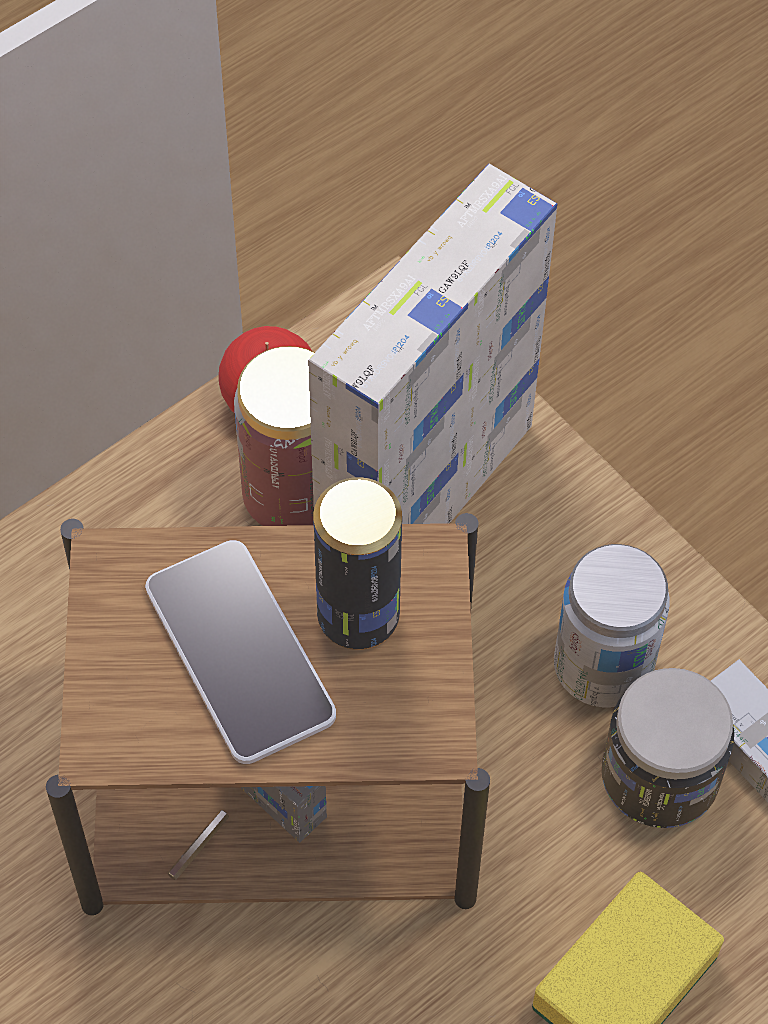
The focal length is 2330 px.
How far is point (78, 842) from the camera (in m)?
1.508
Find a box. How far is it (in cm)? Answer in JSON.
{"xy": [440, 356], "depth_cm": 154.6}
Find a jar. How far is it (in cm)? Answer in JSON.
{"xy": [610, 623], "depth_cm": 159.7}
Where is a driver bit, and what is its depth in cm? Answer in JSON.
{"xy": [198, 845], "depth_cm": 163.3}
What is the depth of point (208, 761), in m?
1.453
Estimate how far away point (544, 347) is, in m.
2.753
